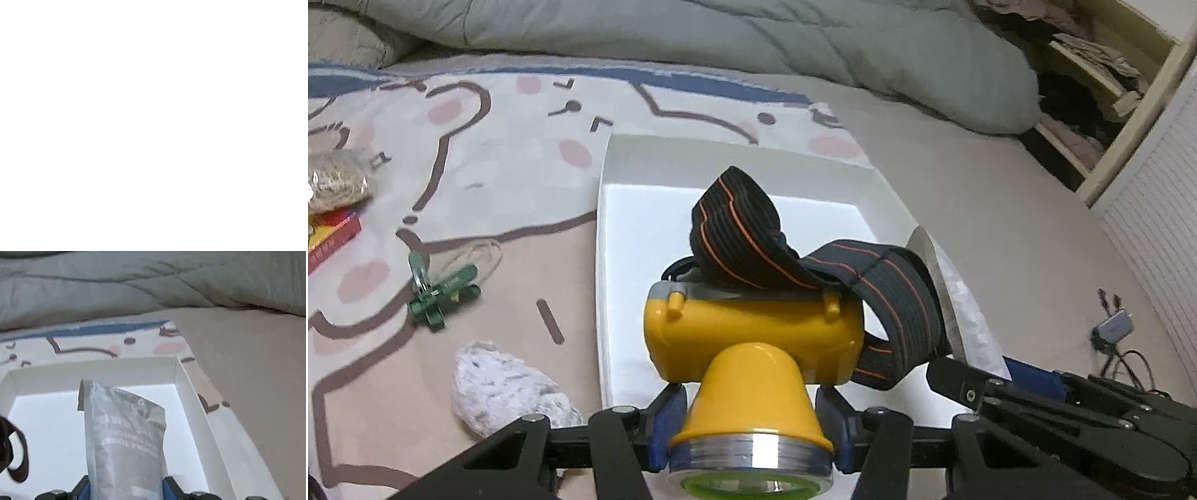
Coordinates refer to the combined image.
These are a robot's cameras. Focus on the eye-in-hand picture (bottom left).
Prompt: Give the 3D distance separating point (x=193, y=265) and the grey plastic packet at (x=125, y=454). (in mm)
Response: About 750mm

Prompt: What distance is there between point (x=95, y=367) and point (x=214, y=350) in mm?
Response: About 275mm

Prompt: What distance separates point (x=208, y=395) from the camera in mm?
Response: About 362mm

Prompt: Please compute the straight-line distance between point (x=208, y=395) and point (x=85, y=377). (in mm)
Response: About 185mm

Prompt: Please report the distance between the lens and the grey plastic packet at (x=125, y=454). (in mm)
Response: About 123mm

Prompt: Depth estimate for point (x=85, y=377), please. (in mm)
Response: About 387mm

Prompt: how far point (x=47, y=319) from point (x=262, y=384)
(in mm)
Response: About 564mm

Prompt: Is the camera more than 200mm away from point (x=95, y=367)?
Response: Yes

